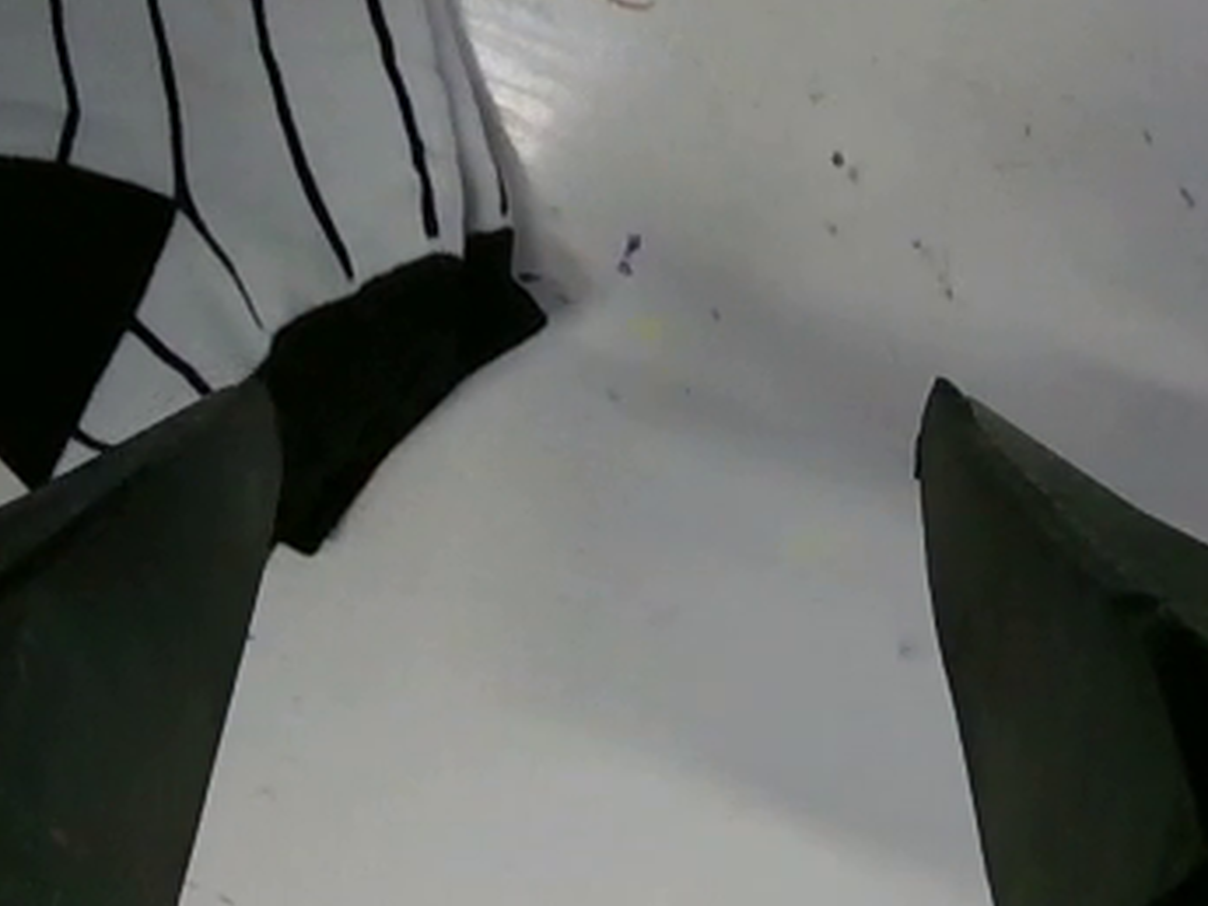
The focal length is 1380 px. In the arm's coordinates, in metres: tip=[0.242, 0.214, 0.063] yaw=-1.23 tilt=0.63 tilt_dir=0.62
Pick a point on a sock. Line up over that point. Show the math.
Sock: at (197, 166)
Spot straight below the gripper: (685, 281)
Offset right in the picture ≈ -0.071 m
Offset up in the picture ≈ 0.017 m
Picture right, in the arm's axes = (cos(yaw), sin(yaw)) = (cos(-1.23), sin(-1.23)) = (0.334, -0.942)
Picture up, in the arm's axes = (-sin(yaw), cos(yaw)) = (0.942, 0.334)
Move = offset right × picture right + offset up × picture up = -0.071 × (0.334, -0.942) + 0.017 × (0.942, 0.334) = (-0.008, 0.073) m
Goal = tip + move = (0.242, 0.214) + (-0.008, 0.073) = (0.234, 0.287) m
Distance to move = √((-0.008)² + 0.073²) = 0.073 m
Lined up to begin with (within 0.02 m)? 0.073 ≥ 0.02, so no
